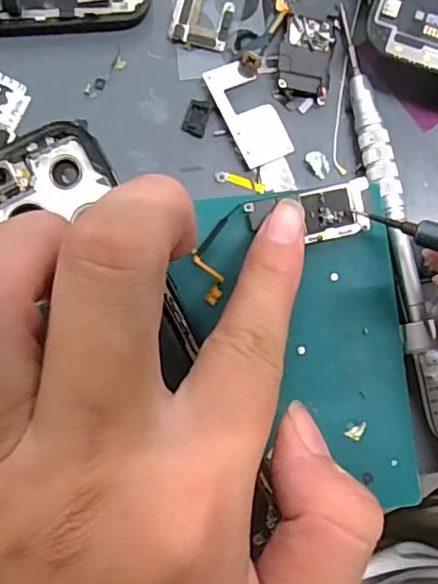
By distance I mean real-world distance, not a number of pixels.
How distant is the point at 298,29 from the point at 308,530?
167mm

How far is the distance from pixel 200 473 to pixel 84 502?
0.02m

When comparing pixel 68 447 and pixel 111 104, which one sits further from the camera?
pixel 111 104

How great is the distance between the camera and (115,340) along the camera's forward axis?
0.11m

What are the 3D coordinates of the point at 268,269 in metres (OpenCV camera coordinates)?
(0.014, -0.007, 0.162)

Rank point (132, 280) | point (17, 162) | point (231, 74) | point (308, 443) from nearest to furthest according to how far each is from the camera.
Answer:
point (132, 280), point (308, 443), point (17, 162), point (231, 74)

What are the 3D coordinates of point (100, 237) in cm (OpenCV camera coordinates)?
(-2.3, -1.0, 10.8)

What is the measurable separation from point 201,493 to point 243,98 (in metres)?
0.14

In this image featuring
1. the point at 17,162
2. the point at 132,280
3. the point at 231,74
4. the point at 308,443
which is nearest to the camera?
the point at 132,280

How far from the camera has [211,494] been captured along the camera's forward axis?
117mm

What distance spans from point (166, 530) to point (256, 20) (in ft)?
0.58

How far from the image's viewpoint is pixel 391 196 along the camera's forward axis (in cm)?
19.3

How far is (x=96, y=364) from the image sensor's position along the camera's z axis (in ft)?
0.36

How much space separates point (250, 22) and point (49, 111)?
8.2 centimetres

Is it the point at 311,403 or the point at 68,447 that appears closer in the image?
the point at 68,447

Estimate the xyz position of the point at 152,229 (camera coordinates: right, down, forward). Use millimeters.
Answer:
(-14, -13, 117)

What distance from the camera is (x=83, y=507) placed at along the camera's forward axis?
0.365 ft

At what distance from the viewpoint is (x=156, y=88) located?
20.6cm

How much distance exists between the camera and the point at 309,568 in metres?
0.13

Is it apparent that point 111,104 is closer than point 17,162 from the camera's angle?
No

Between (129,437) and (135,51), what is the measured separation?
0.15 meters

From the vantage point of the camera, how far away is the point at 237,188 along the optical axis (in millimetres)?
204

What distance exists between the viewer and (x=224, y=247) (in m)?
0.18
